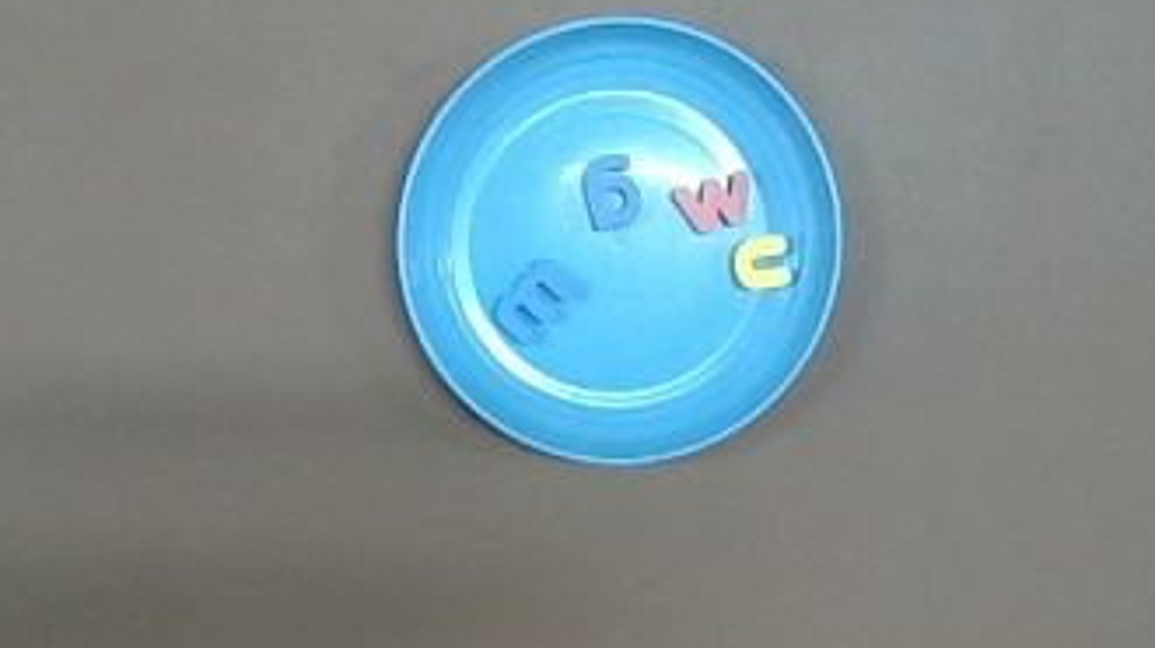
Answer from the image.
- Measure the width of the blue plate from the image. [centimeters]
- 20 cm
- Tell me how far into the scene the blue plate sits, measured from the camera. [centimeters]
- 62 cm
